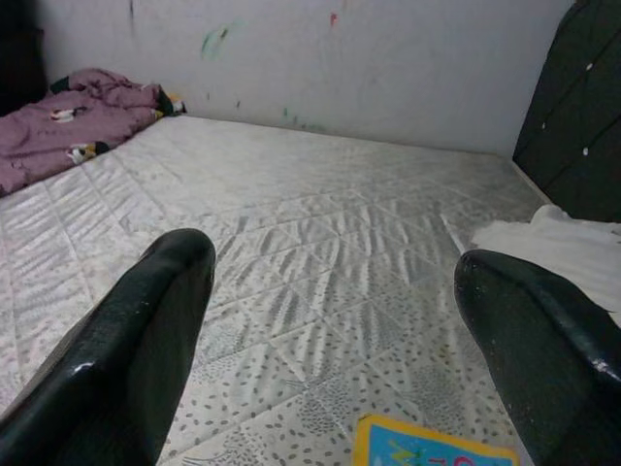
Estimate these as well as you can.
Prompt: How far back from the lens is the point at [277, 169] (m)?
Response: 1.168m

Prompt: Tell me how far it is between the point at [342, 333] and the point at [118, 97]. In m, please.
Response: 1.342m

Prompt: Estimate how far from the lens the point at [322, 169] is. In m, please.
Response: 1.202m

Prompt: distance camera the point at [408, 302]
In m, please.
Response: 0.692m

